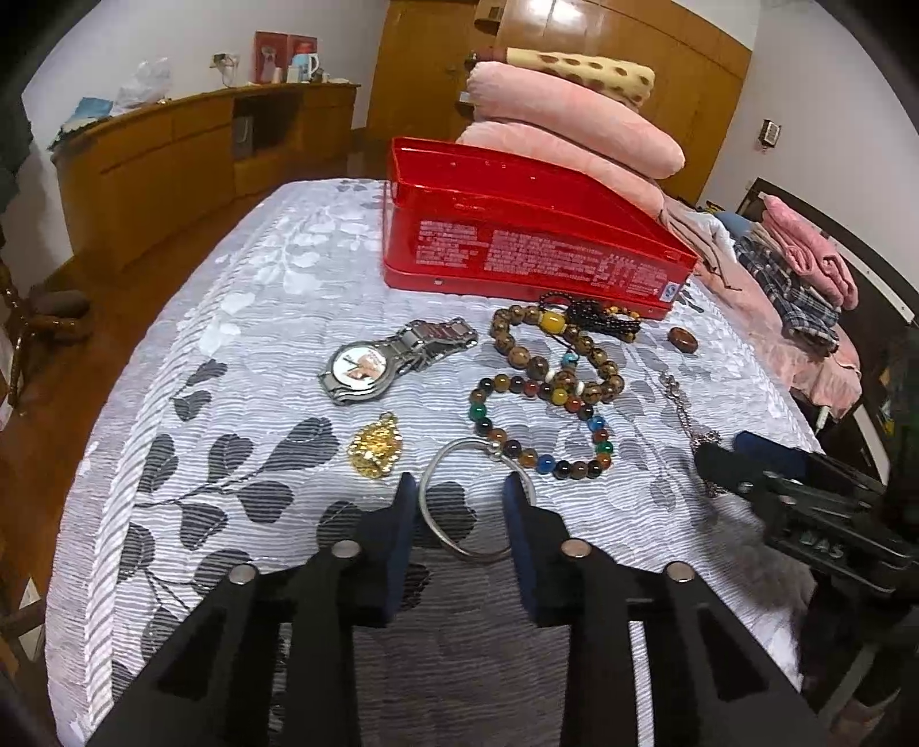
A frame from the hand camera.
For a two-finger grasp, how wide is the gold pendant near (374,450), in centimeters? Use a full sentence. The width across the gold pendant near (374,450) works out to 1.9 centimeters.
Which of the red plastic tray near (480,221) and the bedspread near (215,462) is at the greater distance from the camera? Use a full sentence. Given the red plastic tray near (480,221) and the bedspread near (215,462), the farther one from the lens is the red plastic tray.
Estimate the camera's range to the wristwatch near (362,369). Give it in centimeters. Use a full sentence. The distance from the camera to the wristwatch near (362,369) is 15.1 centimeters.
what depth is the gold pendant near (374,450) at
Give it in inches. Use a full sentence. The distance between the lens and the gold pendant near (374,450) is 5.1 inches.
